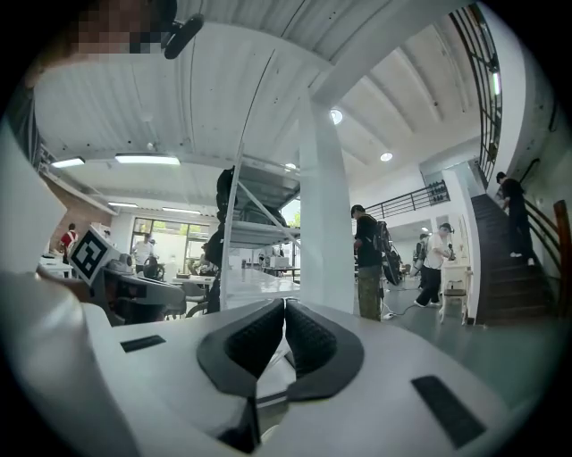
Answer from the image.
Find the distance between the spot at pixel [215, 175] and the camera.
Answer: ~95.7 inches.
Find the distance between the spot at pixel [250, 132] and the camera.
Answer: ~60.7 inches.
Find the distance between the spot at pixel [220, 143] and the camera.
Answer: ~65.8 inches.
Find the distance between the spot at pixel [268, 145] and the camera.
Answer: ~70.0 inches.
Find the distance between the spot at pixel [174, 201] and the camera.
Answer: ~118.9 inches.
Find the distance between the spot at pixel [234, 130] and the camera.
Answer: ~58.6 inches.
